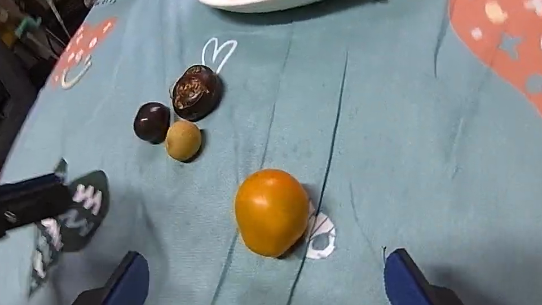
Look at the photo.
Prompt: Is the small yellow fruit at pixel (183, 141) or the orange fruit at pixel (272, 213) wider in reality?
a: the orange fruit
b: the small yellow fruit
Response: a: the orange fruit

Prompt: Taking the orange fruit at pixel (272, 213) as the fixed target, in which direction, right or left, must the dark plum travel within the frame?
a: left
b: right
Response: b: right

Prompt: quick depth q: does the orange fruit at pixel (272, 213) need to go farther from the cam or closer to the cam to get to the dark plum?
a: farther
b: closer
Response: a: farther

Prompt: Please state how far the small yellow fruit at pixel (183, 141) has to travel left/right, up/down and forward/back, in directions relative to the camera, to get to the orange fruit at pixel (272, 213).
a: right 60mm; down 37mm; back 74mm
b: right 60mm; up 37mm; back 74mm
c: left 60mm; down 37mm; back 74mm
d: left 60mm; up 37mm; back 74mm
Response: a: right 60mm; down 37mm; back 74mm

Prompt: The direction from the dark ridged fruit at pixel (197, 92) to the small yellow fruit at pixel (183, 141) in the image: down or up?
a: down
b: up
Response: a: down

